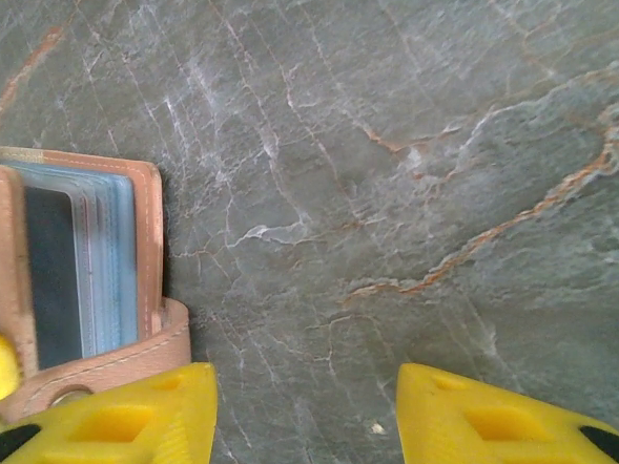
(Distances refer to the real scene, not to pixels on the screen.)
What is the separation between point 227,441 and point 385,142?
10.0 centimetres

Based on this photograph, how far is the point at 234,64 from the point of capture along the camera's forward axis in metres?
0.102

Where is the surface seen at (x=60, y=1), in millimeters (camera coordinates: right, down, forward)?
(-80, -74, 129)

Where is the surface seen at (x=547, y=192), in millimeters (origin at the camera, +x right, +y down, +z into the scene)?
(43, -7, 75)

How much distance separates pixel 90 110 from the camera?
0.427 ft

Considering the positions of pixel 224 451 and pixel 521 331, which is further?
pixel 224 451

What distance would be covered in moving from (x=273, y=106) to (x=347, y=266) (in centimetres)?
4.2

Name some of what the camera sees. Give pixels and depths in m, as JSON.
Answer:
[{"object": "pale grey-blue card", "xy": [121, 248], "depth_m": 0.120}, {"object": "dark card", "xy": [55, 279], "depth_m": 0.110}]

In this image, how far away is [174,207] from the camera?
0.119 meters

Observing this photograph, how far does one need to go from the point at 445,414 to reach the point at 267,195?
0.062m

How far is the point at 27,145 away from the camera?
150 millimetres

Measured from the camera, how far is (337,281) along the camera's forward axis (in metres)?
0.098

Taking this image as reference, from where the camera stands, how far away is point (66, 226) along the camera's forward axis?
11.1 centimetres

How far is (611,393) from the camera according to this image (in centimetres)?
7.5

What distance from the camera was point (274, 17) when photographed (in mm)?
94

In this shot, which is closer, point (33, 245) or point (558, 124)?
point (558, 124)

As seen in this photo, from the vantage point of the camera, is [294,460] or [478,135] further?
[294,460]
